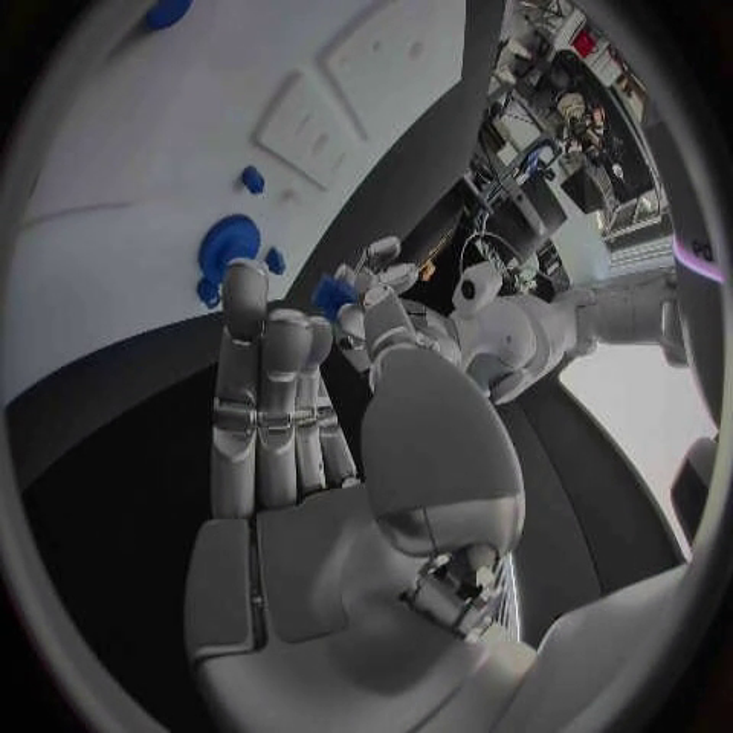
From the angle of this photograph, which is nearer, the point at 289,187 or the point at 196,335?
the point at 289,187

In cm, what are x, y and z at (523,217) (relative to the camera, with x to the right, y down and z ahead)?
(93.4, -68.8, 84.2)

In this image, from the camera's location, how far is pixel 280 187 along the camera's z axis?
0.155 metres

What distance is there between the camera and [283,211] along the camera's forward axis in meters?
0.183

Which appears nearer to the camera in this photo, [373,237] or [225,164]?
[225,164]

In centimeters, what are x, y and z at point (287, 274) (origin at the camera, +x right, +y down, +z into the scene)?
(-10.8, -11.1, 28.5)

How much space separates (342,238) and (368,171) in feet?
0.391

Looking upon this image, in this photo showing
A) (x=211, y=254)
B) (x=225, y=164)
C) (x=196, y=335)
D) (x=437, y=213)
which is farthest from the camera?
(x=437, y=213)

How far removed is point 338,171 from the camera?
0.621ft

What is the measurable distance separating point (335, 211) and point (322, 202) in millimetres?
37

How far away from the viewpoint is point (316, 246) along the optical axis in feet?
0.960

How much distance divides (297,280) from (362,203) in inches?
5.82

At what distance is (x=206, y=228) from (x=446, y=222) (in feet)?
4.509

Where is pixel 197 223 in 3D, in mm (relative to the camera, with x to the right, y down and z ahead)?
(-126, -89, 116)

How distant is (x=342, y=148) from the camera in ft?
0.537

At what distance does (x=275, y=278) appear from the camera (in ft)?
0.871

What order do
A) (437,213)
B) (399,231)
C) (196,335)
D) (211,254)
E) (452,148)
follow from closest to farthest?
(211,254), (196,335), (452,148), (399,231), (437,213)

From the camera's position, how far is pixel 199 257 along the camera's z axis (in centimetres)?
13.8

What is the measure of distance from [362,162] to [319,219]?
80 millimetres

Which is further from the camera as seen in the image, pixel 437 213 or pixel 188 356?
pixel 437 213

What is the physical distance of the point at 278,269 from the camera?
0.215 meters

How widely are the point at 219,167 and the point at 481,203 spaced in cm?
121.5

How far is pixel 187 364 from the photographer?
232 millimetres
